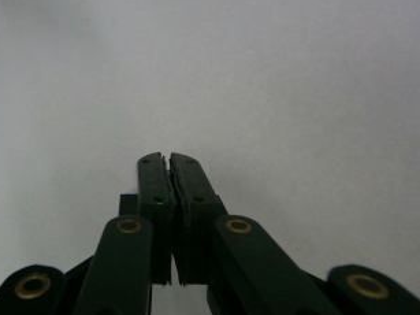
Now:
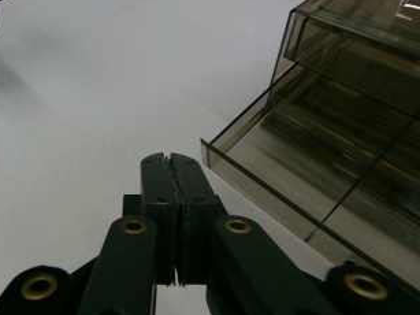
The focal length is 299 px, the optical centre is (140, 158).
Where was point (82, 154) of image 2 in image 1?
[302, 91]
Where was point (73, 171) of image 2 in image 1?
[281, 126]
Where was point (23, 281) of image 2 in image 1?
on the gripper
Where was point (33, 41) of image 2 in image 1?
out of view
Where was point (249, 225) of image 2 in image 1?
on the gripper
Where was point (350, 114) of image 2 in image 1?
out of view
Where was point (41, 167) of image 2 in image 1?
[210, 100]
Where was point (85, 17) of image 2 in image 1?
out of view
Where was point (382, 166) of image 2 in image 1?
out of view
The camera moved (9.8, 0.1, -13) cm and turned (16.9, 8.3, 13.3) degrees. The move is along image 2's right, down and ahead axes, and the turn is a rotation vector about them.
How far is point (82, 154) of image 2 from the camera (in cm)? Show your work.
In image 1: (302, 91)
Lens distortion: small
With the camera's turn undone = (302, 91) rotated by (-16.9, -8.3, -13.3) degrees = (237, 154)
Parallax in x = 237 - 82 = 155 px
Pixels from centre = 237 - 140 = 97 px
Depth = (focal length * move right - pixels from centre * move ahead) / parallax = (299 * 9.8 - 97 * (-13)) / 155 = (2930.2 - (-1261)) / 155 = 4191.2 / 155 = 27.0 cm
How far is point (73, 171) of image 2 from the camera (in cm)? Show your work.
In image 1: (281, 126)
Lens distortion: small
With the camera's turn undone = (281, 126) rotated by (-16.9, -8.3, -13.3) degrees = (231, 188)
Parallax in x = 231 - 73 = 158 px
Pixels from centre = 231 - 140 = 91 px
Depth = (focal length * move right - pixels from centre * move ahead) / parallax = (299 * 9.8 - 91 * (-13)) / 158 = (2930.2 - (-1183)) / 158 = 4113.2 / 158 = 26.0 cm
